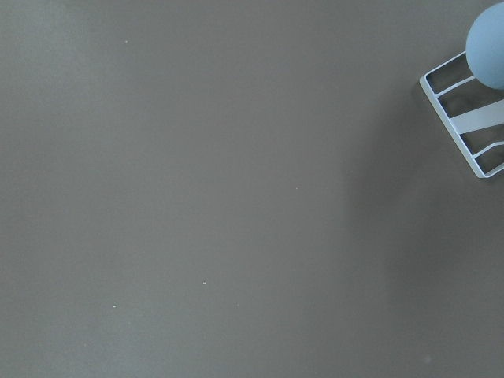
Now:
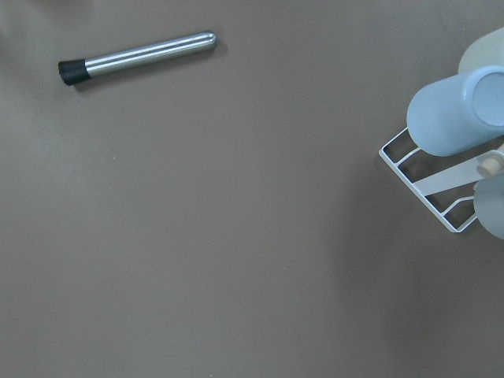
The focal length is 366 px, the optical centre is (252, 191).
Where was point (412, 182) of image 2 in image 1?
[449, 117]
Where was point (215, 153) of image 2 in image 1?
[240, 52]
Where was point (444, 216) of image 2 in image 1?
[475, 158]
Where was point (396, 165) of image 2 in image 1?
[436, 96]
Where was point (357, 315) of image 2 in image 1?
[363, 246]
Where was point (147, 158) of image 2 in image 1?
[163, 47]
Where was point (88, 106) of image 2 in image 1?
out of view
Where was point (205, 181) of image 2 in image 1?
[224, 83]
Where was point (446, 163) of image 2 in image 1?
[489, 103]
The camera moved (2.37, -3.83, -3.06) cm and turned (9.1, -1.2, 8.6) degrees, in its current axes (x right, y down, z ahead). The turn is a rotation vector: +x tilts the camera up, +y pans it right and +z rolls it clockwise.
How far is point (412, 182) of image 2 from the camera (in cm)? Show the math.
In image 1: (449, 117)
Lens distortion: small
Corrected for the turn = (449, 117) rotated by (-9.1, 1.2, -8.6) degrees = (445, 147)
Parallax in y = 147 - 182 = -35 px
Pixels from centre = 147 - 191 = -44 px
Depth = (focal length * move down - pixels from centre * move ahead) / parallax = (366 * (-3.83) - (-44) * (-3.06)) / (-35) = (-1401.78 - 134.64) / (-35) = -1536.42 / (-35) = 43.9 cm
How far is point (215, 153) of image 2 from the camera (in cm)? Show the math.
In image 1: (240, 52)
Lens distortion: small
Corrected for the turn = (240, 52) rotated by (-9.1, 1.2, -8.6) degrees = (233, 118)
Parallax in y = 118 - 153 = -35 px
Pixels from centre = 118 - 191 = -73 px
Depth = (focal length * move down - pixels from centre * move ahead) / parallax = (366 * (-3.83) - (-73) * (-3.06)) / (-35) = (-1401.78 - 223.38) / (-35) = -1625.16 / (-35) = 46.4 cm
